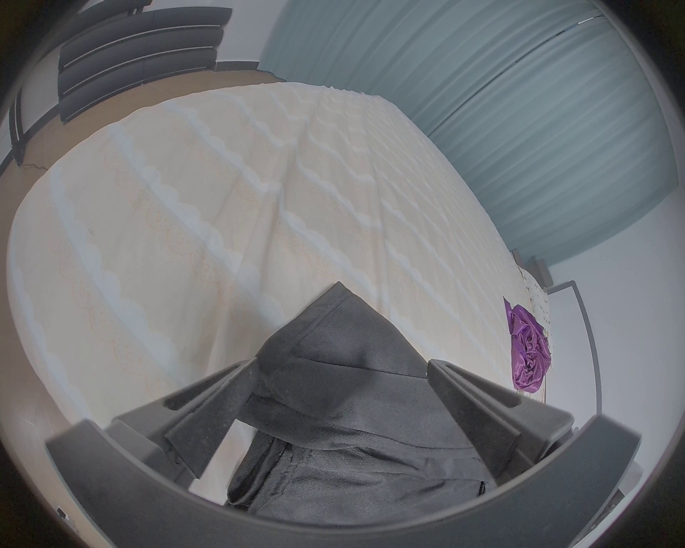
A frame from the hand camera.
The z-distance from the camera to the surface at 486,186 is 115.8 cm.
The surface at 211,125 sits 14.5 cm from the camera.
The surface at 363,381 is at a depth of 13.7 cm.
Of the surface at 290,157 and the surface at 429,231, the more remote from the camera is the surface at 429,231.
Between the surface at 314,287 and the surface at 290,157, the distance is 16.0 cm.
The camera sees the surface at 408,154 at a depth of 46.1 cm.
The scene depth at the surface at 314,287 is 15.4 cm.
